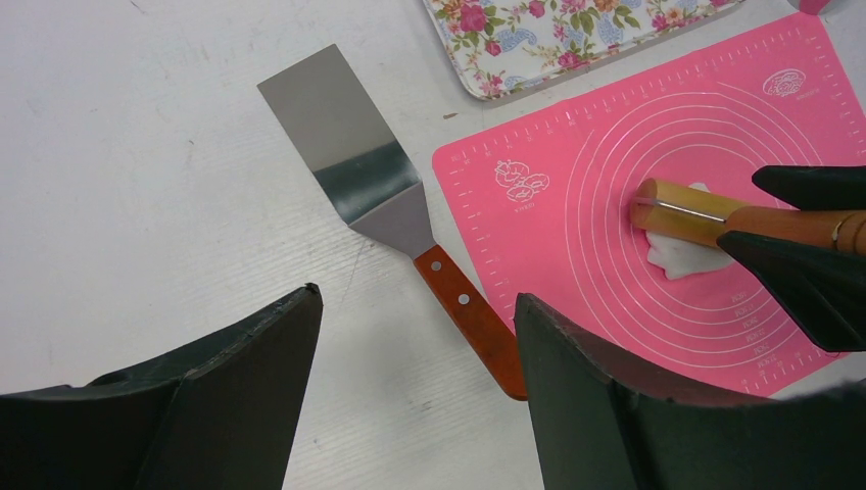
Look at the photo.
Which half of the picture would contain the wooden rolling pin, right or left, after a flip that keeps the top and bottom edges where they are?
left
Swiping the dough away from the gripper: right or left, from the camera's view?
right
